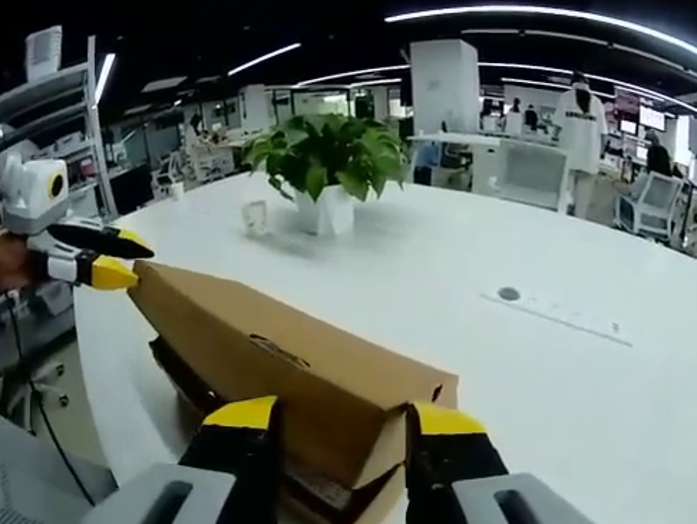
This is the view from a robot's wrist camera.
Operator: I'd like the distance from the camera to the spot at (492,346).
Robot: ~37.1 cm.
Operator: Which of the spot at (552,389) and the spot at (258,391) is at the greater distance from the camera?
Robot: The spot at (552,389).
Operator: camera to the spot at (228,138) distance pls
Robot: ~527.4 cm.
